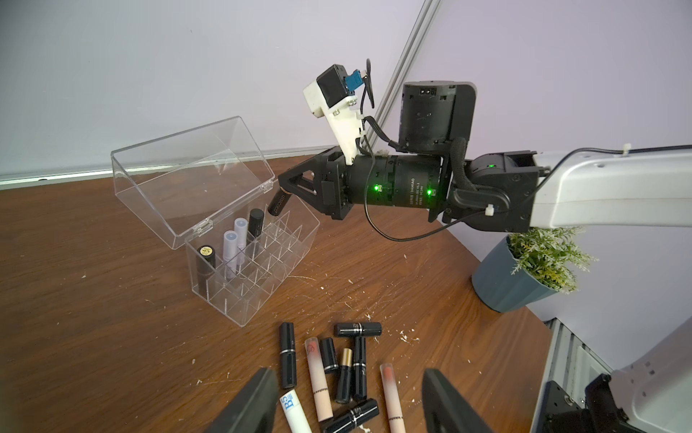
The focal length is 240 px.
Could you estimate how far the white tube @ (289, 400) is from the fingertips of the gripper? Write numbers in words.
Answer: Twenty-four centimetres
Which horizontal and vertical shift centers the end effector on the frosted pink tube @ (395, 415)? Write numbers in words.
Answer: Six centimetres to the right; twenty-five centimetres down
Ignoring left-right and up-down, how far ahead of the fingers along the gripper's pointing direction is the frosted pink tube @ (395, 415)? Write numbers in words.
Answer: Twelve centimetres
